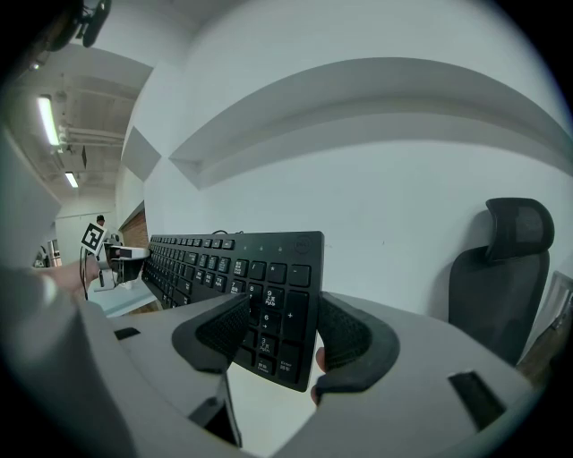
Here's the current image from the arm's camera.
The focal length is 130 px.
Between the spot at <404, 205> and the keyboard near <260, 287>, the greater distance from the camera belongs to the spot at <404, 205>.
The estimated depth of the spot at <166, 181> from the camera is 0.468 m.
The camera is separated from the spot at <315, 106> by 0.345 m.
